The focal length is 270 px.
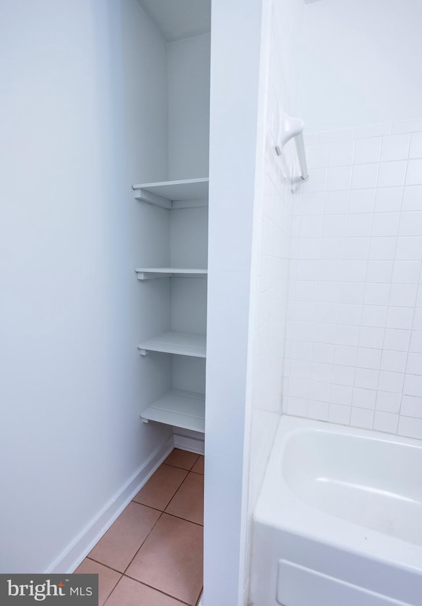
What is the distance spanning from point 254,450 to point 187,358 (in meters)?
0.98

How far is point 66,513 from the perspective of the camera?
1151mm

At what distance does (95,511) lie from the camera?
1313 millimetres

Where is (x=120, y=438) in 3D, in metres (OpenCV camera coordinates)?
(-0.48, 0.72, 1.46)

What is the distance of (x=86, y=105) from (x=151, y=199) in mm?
498

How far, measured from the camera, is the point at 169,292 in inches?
72.4

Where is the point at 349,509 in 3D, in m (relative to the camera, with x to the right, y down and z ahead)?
(0.68, 1.02, 1.36)

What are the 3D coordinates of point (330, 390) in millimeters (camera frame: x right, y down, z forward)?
(668, 490, 1541)

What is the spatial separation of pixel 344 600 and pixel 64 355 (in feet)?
4.20

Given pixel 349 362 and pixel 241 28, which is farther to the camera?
pixel 349 362

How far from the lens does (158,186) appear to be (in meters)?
1.38

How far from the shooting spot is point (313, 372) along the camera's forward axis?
1.56 m

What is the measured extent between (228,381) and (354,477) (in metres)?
1.22

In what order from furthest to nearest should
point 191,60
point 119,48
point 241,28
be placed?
point 191,60
point 119,48
point 241,28

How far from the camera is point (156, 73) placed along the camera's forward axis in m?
1.54

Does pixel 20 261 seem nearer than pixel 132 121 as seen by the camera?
Yes

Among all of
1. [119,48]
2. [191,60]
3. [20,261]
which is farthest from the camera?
[191,60]

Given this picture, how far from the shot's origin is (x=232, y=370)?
2.57 ft

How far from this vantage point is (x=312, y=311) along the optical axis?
59.9 inches

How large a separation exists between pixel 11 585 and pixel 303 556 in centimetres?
100

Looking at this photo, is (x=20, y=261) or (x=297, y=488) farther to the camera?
(x=297, y=488)

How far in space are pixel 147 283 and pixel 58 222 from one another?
2.07 ft

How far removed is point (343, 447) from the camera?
1.48 meters
